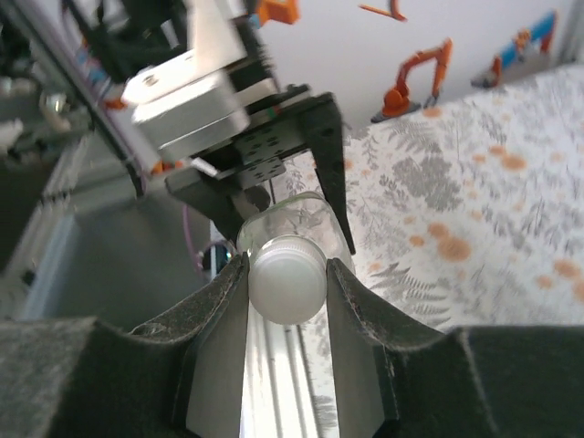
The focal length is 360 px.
Q: Measure how far point (154, 234) and the white cap seen at (287, 278) are from each other. Give it in cm. Digits only.
A: 65.5
Q: For this image, determine the depth of the white cap seen at (287, 278). Give it in cm. Digits only.
A: 13.9
Q: Please tell me the depth of point (381, 242) as seen from the camera. Give it in cm. Digits only.
A: 58.5
Q: How far apart are point (514, 238) and point (563, 232) in real space, point to point? Give it in cm. Digits only.
A: 6.8
Q: How much is the distance from point (381, 242) to point (469, 231)? Give it in cm. Digits only.
A: 13.5
Q: quick check: point (377, 230) or point (256, 106) closer to cam?
A: point (256, 106)
Q: Tell me the distance between the camera and point (563, 232). Give it in cm. Digits only.
A: 52.1
Q: Report the depth value at point (514, 238). Give it in cm. Digits only.
A: 53.2
